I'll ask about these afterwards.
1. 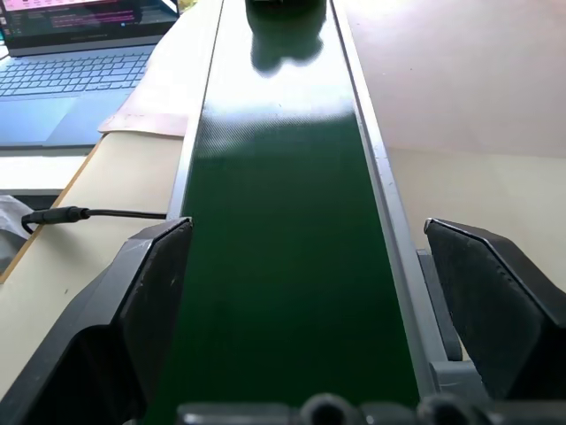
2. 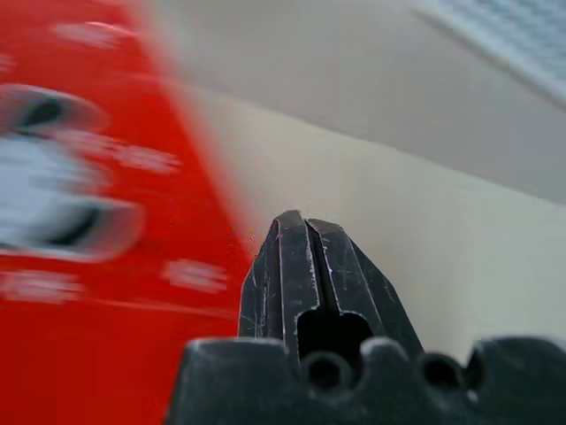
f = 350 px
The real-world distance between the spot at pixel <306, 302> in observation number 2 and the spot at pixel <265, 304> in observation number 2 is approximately 0.8 cm.
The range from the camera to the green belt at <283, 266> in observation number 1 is 13.5 cm.
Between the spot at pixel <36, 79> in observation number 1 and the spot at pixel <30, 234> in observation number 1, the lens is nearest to the spot at pixel <30, 234> in observation number 1.
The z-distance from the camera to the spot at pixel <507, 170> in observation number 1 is 20.9 cm.
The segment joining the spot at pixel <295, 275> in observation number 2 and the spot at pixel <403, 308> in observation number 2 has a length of 2.1 cm.
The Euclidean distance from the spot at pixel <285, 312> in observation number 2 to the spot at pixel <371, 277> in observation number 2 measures 2.0 cm.
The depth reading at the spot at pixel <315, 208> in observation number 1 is 15.1 cm.
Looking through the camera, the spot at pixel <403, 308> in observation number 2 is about 6.4 cm away.
